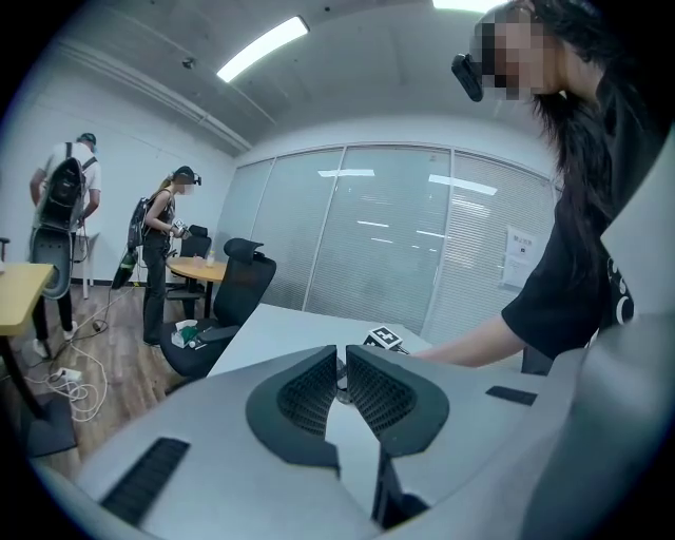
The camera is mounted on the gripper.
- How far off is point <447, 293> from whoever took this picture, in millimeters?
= 1059
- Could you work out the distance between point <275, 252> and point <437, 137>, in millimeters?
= 2060
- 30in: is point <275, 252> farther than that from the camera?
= Yes
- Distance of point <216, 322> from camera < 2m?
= Yes
